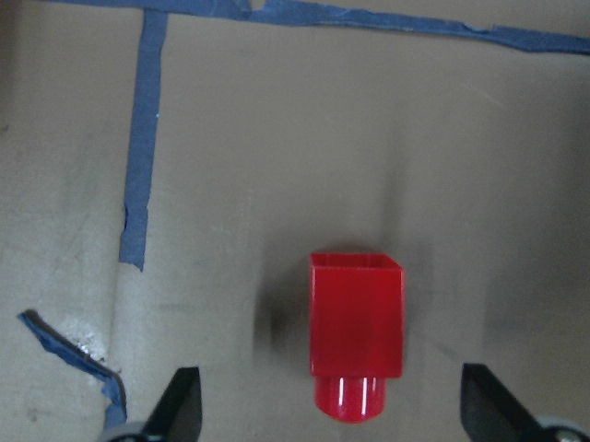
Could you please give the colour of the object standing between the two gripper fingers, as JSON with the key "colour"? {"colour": "red"}
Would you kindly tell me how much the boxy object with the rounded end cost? I'm sorry, but the photo doesn't show what that object cost, so I can't tell.
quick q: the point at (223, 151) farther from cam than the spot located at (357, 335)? Yes
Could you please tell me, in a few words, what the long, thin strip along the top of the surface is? A strip of tape
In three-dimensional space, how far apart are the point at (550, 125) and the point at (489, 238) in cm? 5.1
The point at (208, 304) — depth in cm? 17.4
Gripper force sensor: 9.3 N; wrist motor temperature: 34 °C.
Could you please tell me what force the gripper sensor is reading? The gripper force sensor is reading 9.3 N.
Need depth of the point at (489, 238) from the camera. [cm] 17.2
